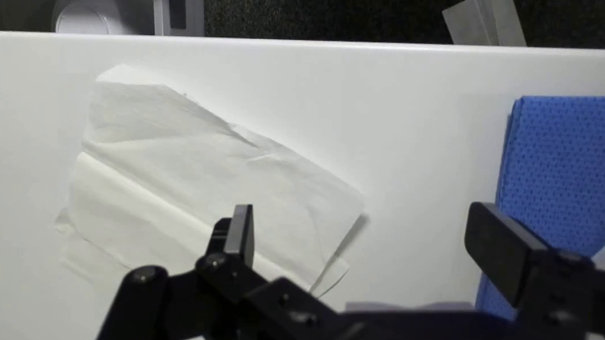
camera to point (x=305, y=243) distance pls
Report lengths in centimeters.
27.1
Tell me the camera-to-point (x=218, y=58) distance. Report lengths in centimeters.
25.7
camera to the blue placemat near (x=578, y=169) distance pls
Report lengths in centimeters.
22.3
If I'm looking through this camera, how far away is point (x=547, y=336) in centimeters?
7.8
